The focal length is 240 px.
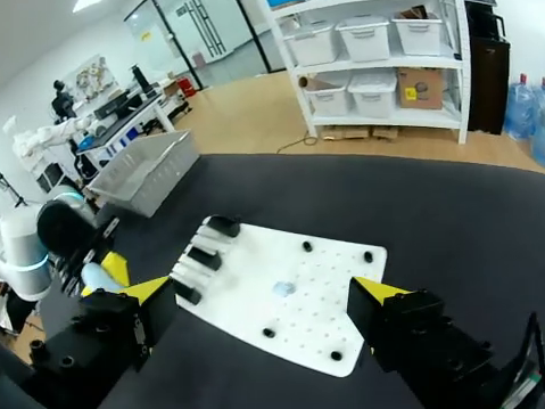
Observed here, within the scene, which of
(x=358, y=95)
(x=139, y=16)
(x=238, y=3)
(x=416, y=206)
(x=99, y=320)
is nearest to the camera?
(x=99, y=320)

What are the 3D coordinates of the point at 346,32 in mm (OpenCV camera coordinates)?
(405, -925, 1014)

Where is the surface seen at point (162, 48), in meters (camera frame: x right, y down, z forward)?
(-2.153, -3.031, 3.613)

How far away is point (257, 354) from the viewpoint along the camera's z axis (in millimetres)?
238

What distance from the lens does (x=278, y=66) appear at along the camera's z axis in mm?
3282

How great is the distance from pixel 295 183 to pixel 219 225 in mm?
144

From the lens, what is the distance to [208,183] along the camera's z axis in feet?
1.65

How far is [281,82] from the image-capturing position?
9.601 feet

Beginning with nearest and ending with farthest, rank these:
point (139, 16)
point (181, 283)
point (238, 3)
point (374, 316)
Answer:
point (374, 316) < point (181, 283) < point (238, 3) < point (139, 16)

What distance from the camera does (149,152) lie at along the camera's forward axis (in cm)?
72.3

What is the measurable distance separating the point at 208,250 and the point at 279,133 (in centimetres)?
183.6

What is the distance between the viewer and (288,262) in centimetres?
30.3

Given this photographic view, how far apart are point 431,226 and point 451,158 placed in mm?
1359

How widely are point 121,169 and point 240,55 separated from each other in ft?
11.57

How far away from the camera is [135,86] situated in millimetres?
3292

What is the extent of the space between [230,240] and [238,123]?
2357 millimetres

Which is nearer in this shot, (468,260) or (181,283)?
(468,260)

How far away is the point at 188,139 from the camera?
560mm

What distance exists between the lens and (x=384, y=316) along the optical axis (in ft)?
0.23

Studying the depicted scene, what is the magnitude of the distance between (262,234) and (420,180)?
0.829 ft

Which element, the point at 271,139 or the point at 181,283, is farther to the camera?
the point at 271,139

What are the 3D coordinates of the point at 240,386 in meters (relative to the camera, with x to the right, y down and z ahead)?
(-0.035, 0.208, 0.215)

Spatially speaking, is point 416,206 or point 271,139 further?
point 271,139
